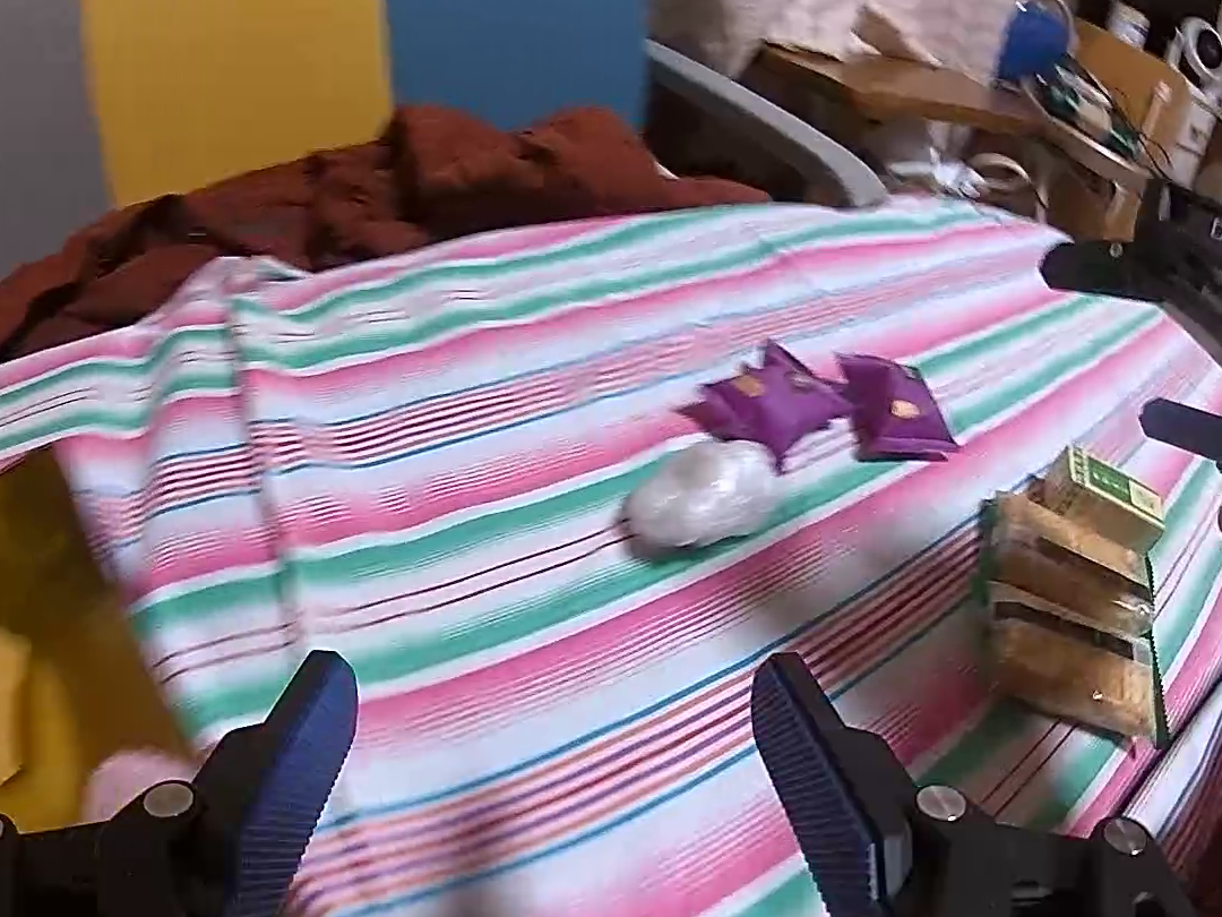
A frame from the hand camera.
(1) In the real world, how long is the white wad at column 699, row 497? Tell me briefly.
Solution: Looks like 67 mm.
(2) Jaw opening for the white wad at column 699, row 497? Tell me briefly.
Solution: Maybe 41 mm.
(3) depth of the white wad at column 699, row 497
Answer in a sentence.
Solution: It's roughly 266 mm from the lens.
